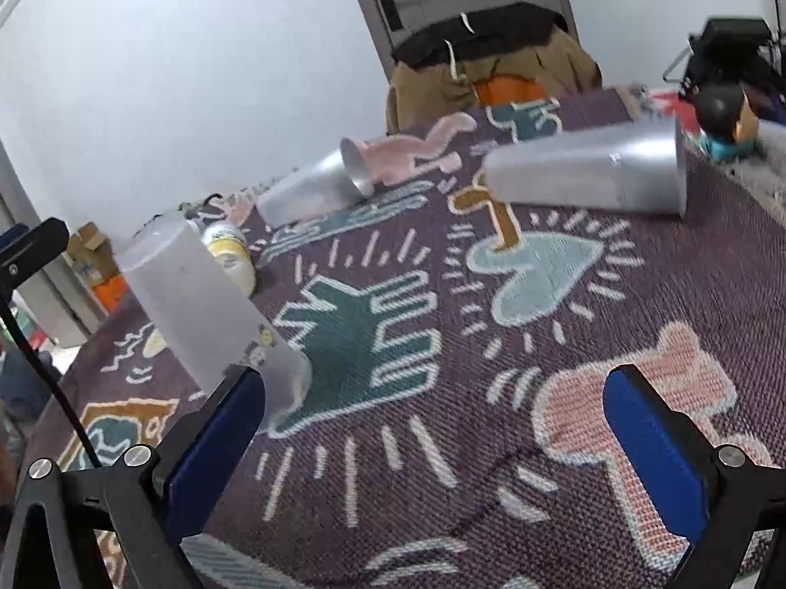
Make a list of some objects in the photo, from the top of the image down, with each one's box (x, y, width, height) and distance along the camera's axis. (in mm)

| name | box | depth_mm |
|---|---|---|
| brown jacket | [386, 26, 216, 108] | 936 |
| cartoon figurine | [693, 85, 66, 78] | 296 |
| silver metallic cup | [483, 118, 203, 99] | 277 |
| silver metallic cup | [257, 138, 117, 91] | 478 |
| frosted plastic cup | [116, 212, 195, 210] | 220 |
| white plastic bottle | [202, 221, 54, 77] | 411 |
| cardboard box | [67, 222, 52, 65] | 1909 |

